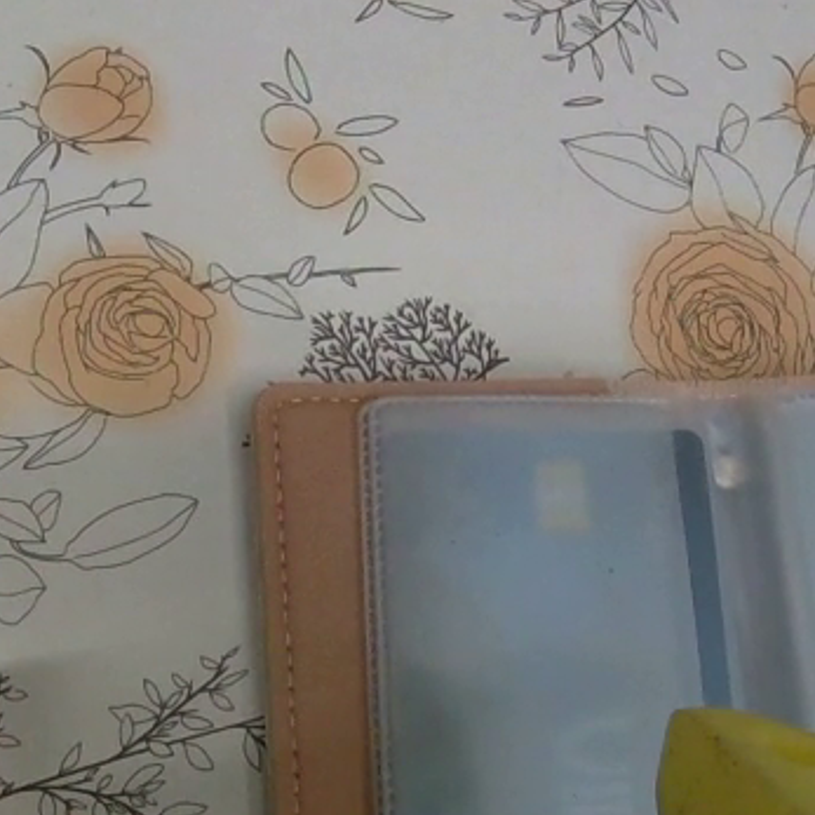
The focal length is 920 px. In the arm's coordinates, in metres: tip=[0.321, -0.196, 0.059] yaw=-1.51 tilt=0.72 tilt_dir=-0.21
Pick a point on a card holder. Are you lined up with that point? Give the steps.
Card holder: pixel (593, 567)
Spot straight below the gripper: (255, 731)
Gap right in the picture ≈ 0.050 m
Gap up in the picture ≈ 0.022 m
Picture right, in the arm's axes = (cos(yaw), sin(yaw)) = (cos(-1.51), sin(-1.51)) = (0.061, -0.998)
Picture up, in the arm's axes = (-sin(yaw), cos(yaw)) = (0.998, 0.061)
Move = gap right × picture right + gap up × picture up = 0.050 × (0.061, -0.998) + 0.022 × (0.998, 0.061) = (0.025, -0.049) m
Goal = tip + move = (0.321, -0.196) + (0.025, -0.049) = (0.346, -0.245) m
Distance to move = √(0.025² + (-0.049)²) = 0.055 m
Lined up (within 0.02 m)? 0.055 ≥ 0.02, so no
